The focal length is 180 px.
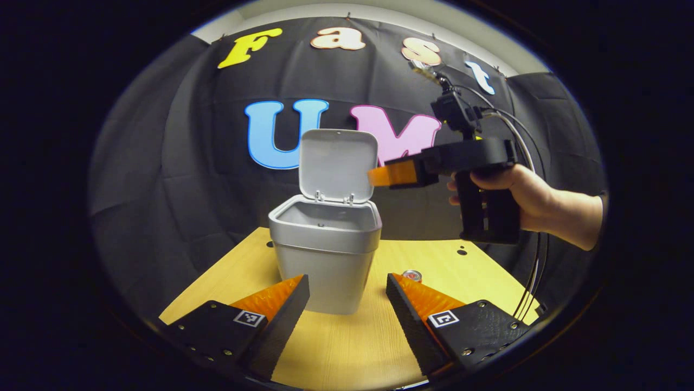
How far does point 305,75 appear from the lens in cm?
47.1

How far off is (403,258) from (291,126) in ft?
2.376

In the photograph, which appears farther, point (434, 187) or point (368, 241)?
point (434, 187)

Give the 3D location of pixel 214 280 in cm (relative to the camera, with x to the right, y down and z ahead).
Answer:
(-43.0, 29.2, 37.9)

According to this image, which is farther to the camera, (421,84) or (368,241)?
(421,84)

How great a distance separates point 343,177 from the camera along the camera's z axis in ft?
1.413

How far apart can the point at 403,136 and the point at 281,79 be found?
0.534 m

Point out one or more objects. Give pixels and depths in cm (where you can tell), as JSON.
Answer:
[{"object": "bin", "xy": [324, 255], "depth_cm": 27.7}, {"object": "tabletop", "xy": [347, 347]}]

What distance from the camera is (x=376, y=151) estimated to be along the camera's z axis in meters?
0.406

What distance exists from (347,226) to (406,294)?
38.8 centimetres

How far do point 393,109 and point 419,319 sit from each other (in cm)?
67.8

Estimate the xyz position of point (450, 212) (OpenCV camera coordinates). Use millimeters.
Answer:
(505, 62, 736)

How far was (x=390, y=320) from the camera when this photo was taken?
343mm

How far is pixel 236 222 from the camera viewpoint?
720 mm

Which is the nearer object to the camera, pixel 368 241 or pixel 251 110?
pixel 368 241

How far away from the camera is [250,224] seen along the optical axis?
0.734 m

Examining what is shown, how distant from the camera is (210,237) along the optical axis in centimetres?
70.4

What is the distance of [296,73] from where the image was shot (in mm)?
462
